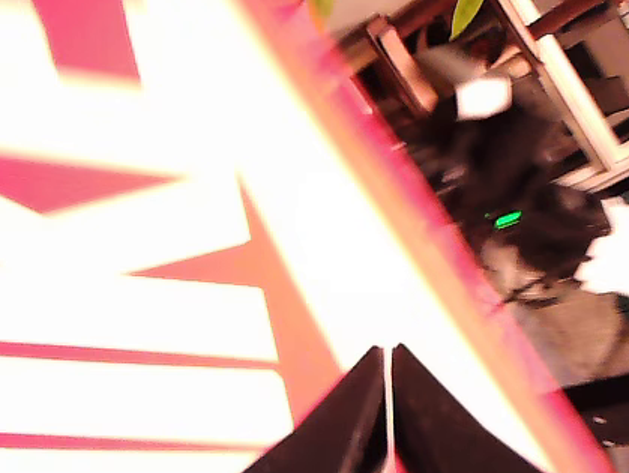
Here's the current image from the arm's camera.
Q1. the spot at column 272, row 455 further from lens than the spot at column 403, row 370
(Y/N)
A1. N

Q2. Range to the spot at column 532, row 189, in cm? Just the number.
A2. 46.5

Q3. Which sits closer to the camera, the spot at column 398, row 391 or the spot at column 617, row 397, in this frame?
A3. spot at column 398, row 391

